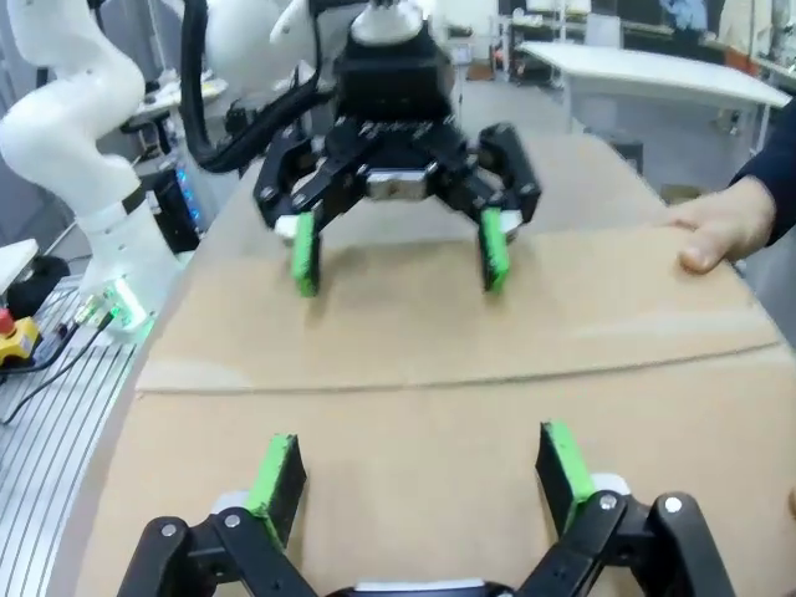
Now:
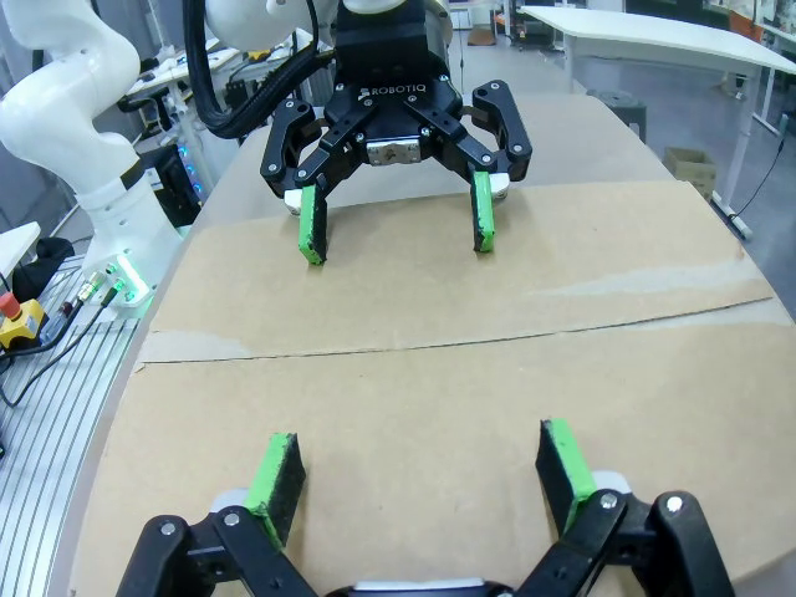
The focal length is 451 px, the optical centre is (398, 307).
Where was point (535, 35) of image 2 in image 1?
[533, 70]
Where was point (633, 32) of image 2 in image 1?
[631, 70]
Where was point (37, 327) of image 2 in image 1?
[31, 347]
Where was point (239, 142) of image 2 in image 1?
[239, 175]
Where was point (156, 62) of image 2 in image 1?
[157, 86]
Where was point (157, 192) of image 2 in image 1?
[156, 216]
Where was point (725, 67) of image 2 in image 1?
[721, 104]
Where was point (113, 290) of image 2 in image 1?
[110, 314]
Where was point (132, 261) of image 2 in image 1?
[130, 286]
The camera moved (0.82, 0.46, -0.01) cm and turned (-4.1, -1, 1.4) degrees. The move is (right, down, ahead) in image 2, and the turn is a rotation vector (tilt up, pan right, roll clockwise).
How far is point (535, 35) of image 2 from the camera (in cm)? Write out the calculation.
Same point in image 1: (533, 70)
Lens distortion: too large to triangulate
Depth: about 377.4 cm
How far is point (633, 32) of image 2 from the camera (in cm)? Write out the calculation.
Same point in image 1: (631, 70)
Lens distortion: too large to triangulate
Depth: about 112.8 cm
